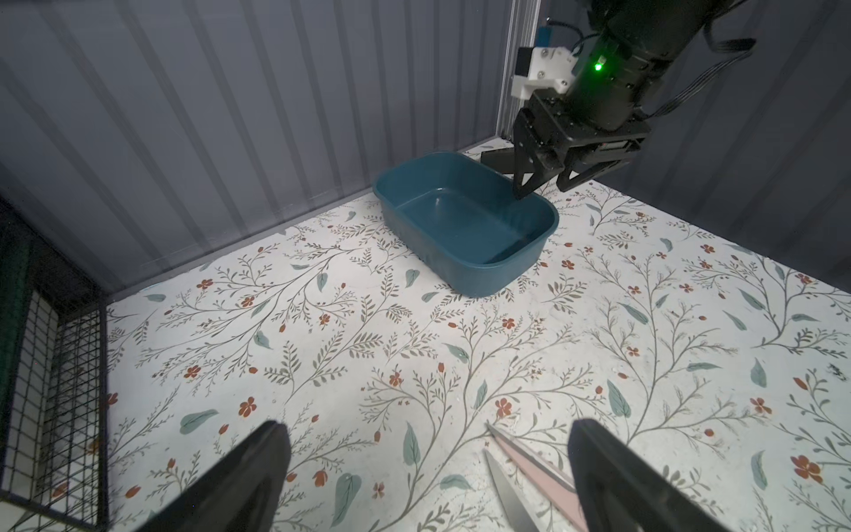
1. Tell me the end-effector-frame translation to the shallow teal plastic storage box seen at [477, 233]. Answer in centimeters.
7.7 to the right, then 7.3 down, then 35.3 forward
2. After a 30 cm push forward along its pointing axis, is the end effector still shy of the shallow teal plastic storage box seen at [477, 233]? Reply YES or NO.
YES.
